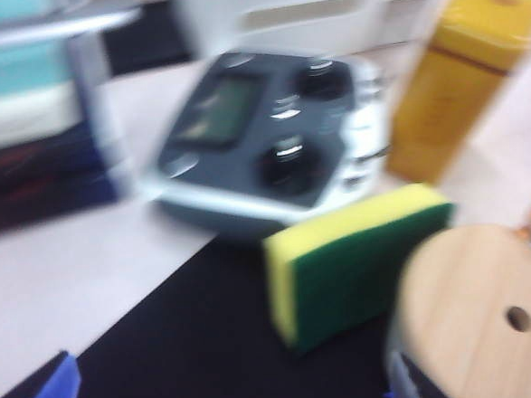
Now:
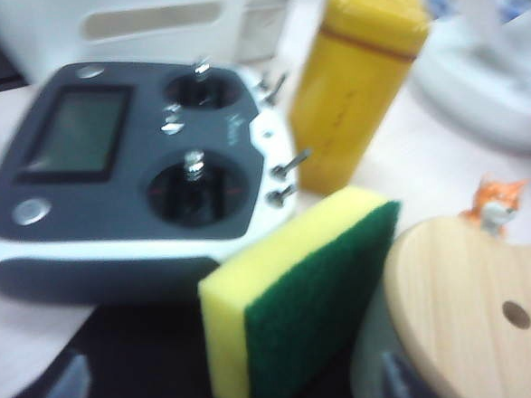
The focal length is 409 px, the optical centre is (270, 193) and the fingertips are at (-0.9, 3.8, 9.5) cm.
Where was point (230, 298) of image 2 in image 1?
[283, 253]
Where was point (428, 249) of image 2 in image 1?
[456, 249]
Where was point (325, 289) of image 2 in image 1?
[365, 262]
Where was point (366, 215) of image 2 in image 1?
[420, 211]
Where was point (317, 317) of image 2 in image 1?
[356, 282]
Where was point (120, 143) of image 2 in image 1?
[247, 122]
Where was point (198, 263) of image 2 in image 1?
[273, 223]
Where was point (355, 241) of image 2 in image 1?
[404, 229]
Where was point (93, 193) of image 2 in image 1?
[220, 158]
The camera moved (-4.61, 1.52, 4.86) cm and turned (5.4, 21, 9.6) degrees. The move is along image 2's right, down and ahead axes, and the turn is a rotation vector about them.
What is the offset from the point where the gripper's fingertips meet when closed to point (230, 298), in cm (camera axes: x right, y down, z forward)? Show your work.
In image 1: (283, 253)
Lens distortion: small
Corrected for the turn = (283, 253) rotated by (-5.4, -21, -9.6) degrees = (142, 308)
Parallax in x = 142 - 230 = -88 px
Pixels from centre = 142 - 270 = -128 px
Depth = (focal length × move right - pixels from centre × move ahead) / parallax = (409 × (-4.61) - (-128) × 4.86) / (-88) = (-1885.49 - (-622.08)) / (-88) = -1263.41 / (-88) = 14.4 cm
Right of the camera = (x - centre x) × depth / focal length = (230 - 270) × 14.4 / 409 = -1.4 cm
Down from the camera = (y - centre y) × depth / focal length = (298 - 193) × 14.4 / 409 = 3.7 cm
From the fingertips = (right, down, depth) - fingertips = (-1.4, 3.7, 14.4) - (-0.9, 3.8, 9.5) = (-0.5, -0.1, 4.9) cm
Would closing now pinch that exact spot? no
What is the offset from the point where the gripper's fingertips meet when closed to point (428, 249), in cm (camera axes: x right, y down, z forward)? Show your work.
In image 1: (456, 249)
Lens distortion: small
Corrected for the turn = (456, 249) rotated by (-5.4, -21, -9.6) degrees = (306, 265)
Parallax in x = 306 - 428 = -122 px
Pixels from centre = 306 - 270 = 36 px
Depth = (focal length × move right - pixels from centre × move ahead) / parallax = (409 × (-4.61) - 36 × 4.86) / (-122) = (-1885.49 - 174.96) / (-122) = -2060.45 / (-122) = 16.9 cm
Right of the camera = (x - centre x) × depth / focal length = (428 - 270) × 16.9 / 409 = 6.5 cm
Down from the camera = (y - centre y) × depth / focal length = (249 - 193) × 16.9 / 409 = 2.3 cm
From the fingertips = (right, down, depth) - fingertips = (6.5, 2.3, 16.9) - (-0.9, 3.8, 9.5) = (7.4, -1.5, 7.4) cm
Would closing now pinch that exact spot? no
